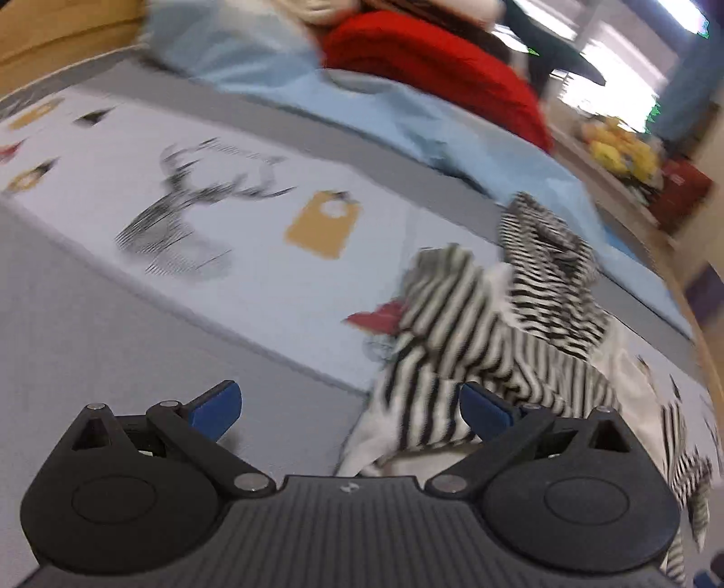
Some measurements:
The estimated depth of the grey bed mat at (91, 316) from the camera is 0.211 metres.
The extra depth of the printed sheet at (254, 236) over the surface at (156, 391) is 0.124 metres.
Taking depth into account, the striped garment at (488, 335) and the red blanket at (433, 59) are 0.574 metres apart.
